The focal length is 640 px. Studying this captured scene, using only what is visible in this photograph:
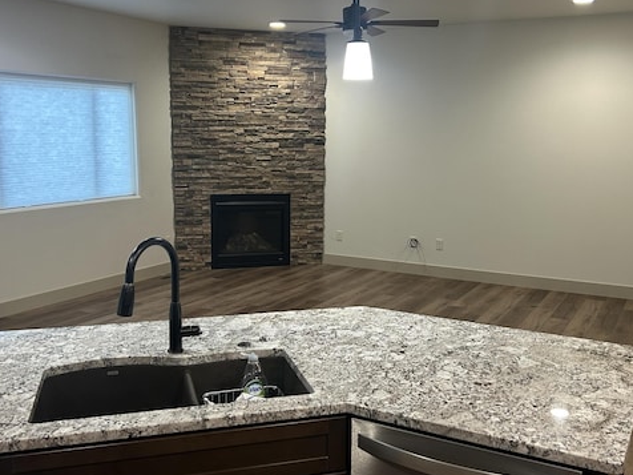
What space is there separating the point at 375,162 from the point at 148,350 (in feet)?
17.9

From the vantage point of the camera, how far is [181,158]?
699 centimetres

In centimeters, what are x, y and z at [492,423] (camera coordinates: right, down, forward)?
(41, 44, 151)

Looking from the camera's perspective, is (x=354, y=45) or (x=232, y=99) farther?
(x=232, y=99)

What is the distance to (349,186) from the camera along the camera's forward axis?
7.41m

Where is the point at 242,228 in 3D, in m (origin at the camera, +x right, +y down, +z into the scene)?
(-0.85, -0.11, 7.39)

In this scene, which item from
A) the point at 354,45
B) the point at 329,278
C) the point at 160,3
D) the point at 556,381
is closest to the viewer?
the point at 556,381

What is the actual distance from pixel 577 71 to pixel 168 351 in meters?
5.34

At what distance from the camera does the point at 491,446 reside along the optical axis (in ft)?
4.80

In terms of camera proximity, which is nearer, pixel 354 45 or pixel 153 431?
pixel 153 431

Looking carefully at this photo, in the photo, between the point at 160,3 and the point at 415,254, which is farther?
the point at 415,254

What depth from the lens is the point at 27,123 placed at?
5.51m

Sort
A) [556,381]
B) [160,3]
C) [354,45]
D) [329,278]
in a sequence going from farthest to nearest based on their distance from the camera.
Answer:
[329,278], [160,3], [354,45], [556,381]

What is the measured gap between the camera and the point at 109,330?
7.40 feet

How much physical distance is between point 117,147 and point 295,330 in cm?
481

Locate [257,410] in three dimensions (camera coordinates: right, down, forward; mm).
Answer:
(-145, 424, 1582)

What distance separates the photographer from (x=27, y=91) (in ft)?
18.0

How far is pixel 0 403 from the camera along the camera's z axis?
5.30ft

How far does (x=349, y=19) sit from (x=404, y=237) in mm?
3705

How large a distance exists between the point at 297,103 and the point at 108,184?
229cm

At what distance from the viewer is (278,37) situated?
7.09 metres

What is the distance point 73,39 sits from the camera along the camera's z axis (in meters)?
5.73

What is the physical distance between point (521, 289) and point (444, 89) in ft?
7.28
